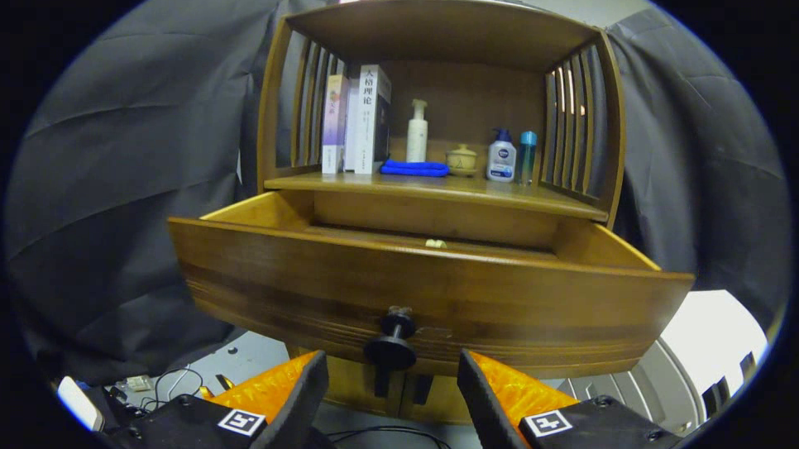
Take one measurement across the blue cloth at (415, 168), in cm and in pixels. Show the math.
Real size ≈ 13.2 cm
Edge pixels: (382, 166), (448, 170)
Apparent size = √((448 − 382)² + (170 − 166)²) = 66 px
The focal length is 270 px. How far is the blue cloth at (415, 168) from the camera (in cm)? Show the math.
Depth = focal length × real size / apparent size = 270 × 13.2 / 66 = 54.0 cm
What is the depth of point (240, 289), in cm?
21.6
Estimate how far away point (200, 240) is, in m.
0.201
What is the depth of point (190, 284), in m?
0.237
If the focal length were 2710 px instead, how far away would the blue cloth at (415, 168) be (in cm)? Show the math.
Depth = focal length × real size / apparent size = 2710 × 13.2 / 66 = 542.0 cm
